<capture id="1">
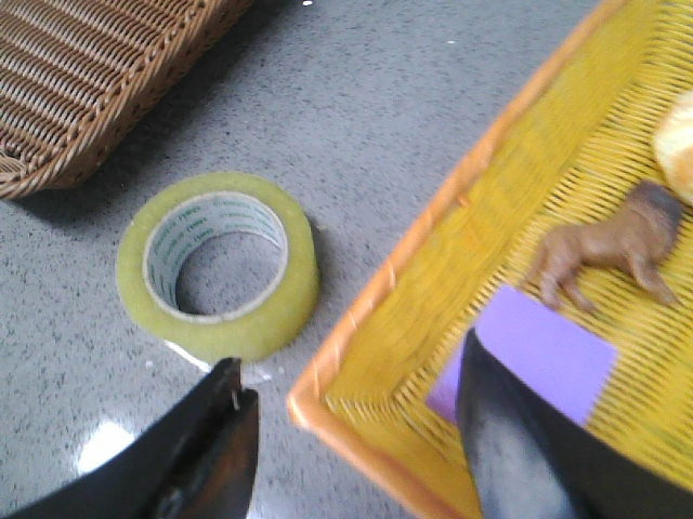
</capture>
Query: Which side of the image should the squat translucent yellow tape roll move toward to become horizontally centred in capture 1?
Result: right
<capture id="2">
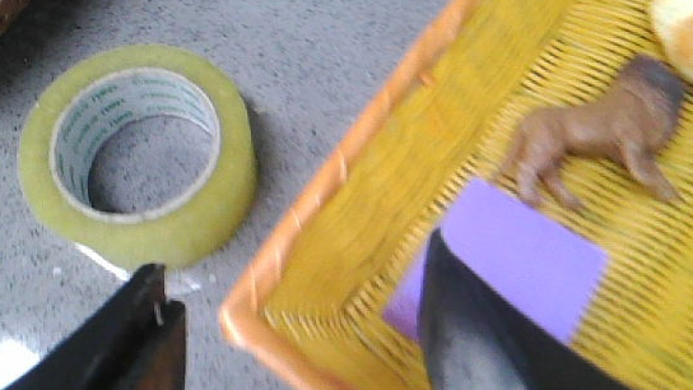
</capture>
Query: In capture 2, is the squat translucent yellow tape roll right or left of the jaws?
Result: left
